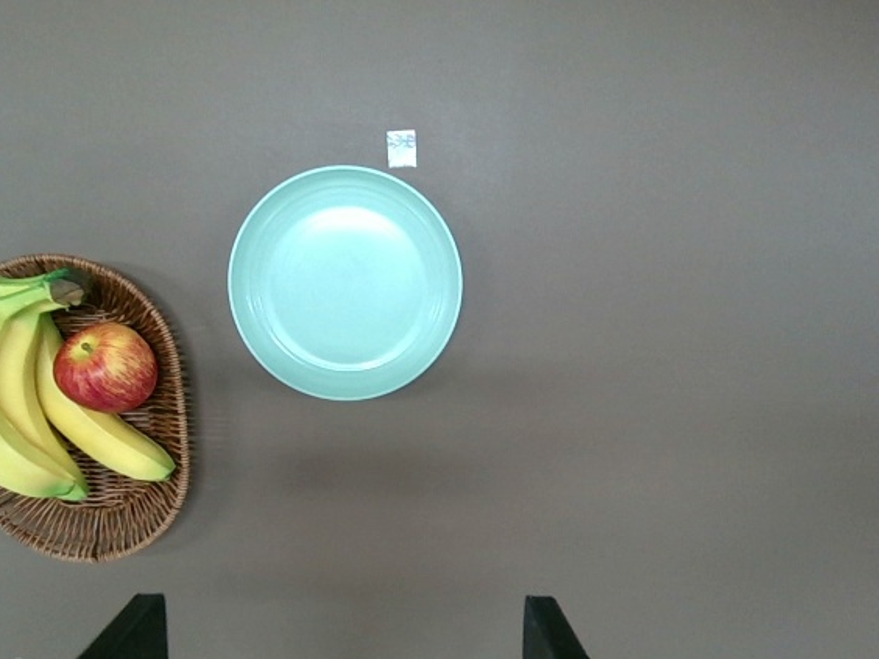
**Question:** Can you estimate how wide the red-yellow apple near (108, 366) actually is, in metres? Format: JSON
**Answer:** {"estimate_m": 0.078}

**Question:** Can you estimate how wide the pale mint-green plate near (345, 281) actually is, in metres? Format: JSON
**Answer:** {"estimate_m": 0.198}

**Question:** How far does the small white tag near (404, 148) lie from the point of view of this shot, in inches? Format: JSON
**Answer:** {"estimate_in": 20.1}

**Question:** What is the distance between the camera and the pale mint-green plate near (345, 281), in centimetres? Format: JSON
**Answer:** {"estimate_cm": 52.7}

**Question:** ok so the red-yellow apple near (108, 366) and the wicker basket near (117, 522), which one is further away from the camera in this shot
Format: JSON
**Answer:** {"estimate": "wicker basket"}

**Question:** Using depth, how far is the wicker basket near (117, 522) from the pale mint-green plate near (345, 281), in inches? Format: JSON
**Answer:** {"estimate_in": 12.3}

